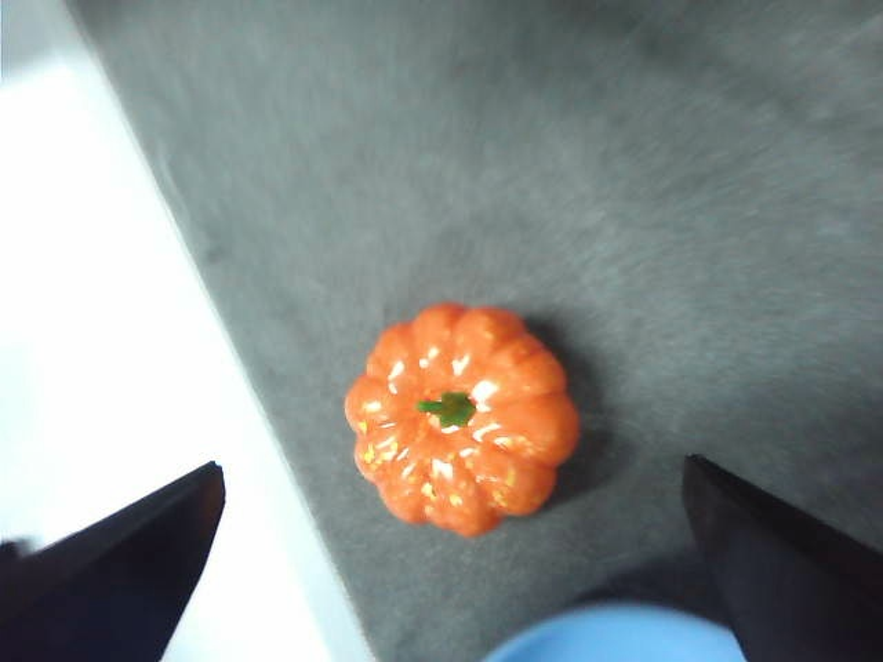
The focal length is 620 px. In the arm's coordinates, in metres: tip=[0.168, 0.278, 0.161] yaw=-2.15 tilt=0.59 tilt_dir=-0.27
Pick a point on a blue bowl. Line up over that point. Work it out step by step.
Blue bowl: pixel (621, 642)
Going straight down, the gripper lands at: (503, 467)
Gap right in the image ≈ 0.035 m
Gap up in the image ≈ -0.055 m
Image right, in the arm's axes = (cos(yaw), sin(yaw)) = (cos(-2.15), sin(-2.15)) = (-0.547, -0.837)
Image up, in the arm's axes = (-sin(yaw), cos(yaw)) = (0.837, -0.547)
Move = gap right × image right + gap up × image up = 0.035 × (-0.547, -0.837) + (-0.055) × (0.837, -0.547) = (-0.065, 0.001) m
Target = tip + move = (0.168, 0.278) + (-0.065, 0.001) = (0.103, 0.279) m
Distance to move = √((-0.065)² + 0.001²) = 0.065 m
Lined up before the move (within 0.02 m)? 0.065 ≥ 0.02, so no
